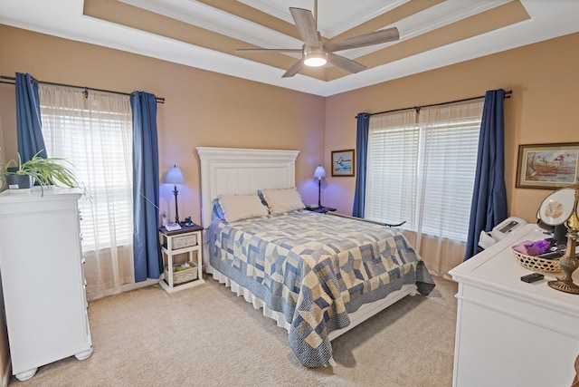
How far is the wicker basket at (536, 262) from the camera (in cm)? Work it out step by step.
Edge pixels: (515, 258), (561, 268)
Real size ≈ 23.4 cm
Size in the image = √((561 − 515)² + (268 − 258)²) = 47 px
Focal length ≈ 280 px
Distance = focal length × real size / size in the image = 280 × 23.4 / 47 = 139.4 cm
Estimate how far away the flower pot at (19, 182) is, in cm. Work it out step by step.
Edge pixels: (5, 181), (31, 181)
Real size ≈ 19.2 cm
Size in the image = 31 − 5 = 26 px
Distance = focal length × real size / size in the image = 280 × 19.2 / 26 = 206.8 cm
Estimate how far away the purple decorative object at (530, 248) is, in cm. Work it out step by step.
Edge pixels: (514, 250), (550, 247)
Real size ≈ 20.1 cm
Size in the image = √((550 − 514)² + (250 − 247)²) = 36 px
Distance = focal length × real size / size in the image = 280 × 20.1 / 36 = 156.3 cm
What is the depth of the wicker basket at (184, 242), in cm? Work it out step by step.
Edge pixels: (171, 243), (197, 239)
Real size ≈ 30.6 cm
Size in the image = √((197 − 171)² + (243 − 239)²) = 26 px
Distance = focal length × real size / size in the image = 280 × 30.6 / 26 = 329.5 cm
